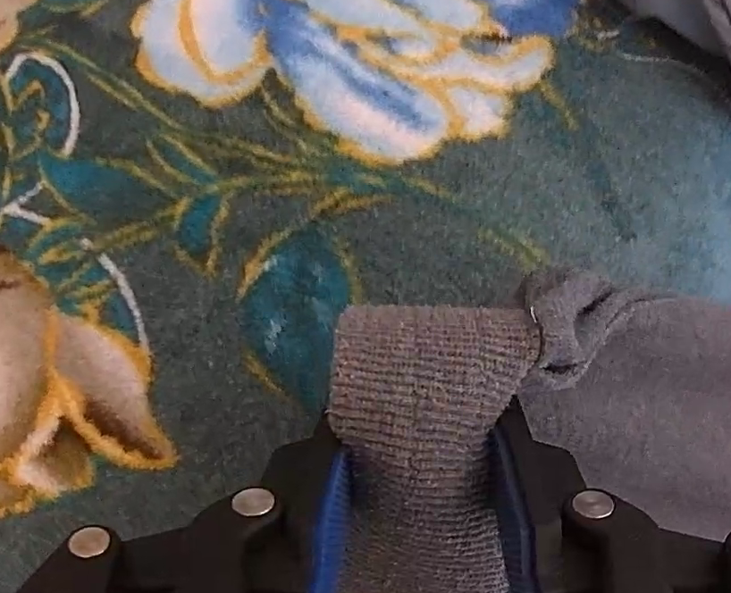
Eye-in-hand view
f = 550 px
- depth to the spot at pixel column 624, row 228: 0.178m
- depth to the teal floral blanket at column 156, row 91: 0.164m
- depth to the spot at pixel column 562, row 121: 0.185m
